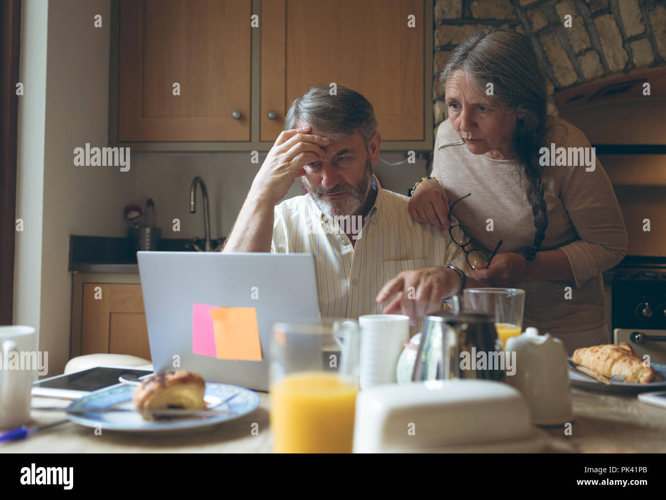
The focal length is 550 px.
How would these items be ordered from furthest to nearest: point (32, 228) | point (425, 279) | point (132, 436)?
1. point (32, 228)
2. point (425, 279)
3. point (132, 436)

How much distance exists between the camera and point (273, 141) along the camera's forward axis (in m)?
2.46

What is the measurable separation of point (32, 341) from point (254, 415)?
0.99 ft

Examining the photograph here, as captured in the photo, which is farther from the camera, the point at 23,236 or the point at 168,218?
the point at 168,218

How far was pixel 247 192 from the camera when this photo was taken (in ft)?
9.29

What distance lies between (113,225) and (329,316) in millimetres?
1608

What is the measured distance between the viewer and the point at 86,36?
2.38 metres

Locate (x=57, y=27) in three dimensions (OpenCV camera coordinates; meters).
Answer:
(-1.09, -0.88, 2.17)

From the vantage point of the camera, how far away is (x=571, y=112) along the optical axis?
2785mm

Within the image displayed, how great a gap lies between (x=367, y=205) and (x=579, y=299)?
26.2 inches

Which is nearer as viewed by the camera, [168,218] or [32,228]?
[32,228]

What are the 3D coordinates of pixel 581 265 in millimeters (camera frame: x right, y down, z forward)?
(657, 42, 1443)

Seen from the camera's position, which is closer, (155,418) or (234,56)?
(155,418)

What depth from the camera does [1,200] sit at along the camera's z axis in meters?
2.05

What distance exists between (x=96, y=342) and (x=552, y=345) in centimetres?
203

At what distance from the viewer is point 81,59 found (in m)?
2.34

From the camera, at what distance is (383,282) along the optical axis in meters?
1.56

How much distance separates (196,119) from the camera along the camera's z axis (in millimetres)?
2509

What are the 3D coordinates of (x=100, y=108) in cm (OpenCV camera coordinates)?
(-106, -65, 250)

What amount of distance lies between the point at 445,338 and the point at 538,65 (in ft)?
3.54

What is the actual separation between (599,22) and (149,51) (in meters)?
1.99

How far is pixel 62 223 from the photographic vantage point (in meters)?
2.24
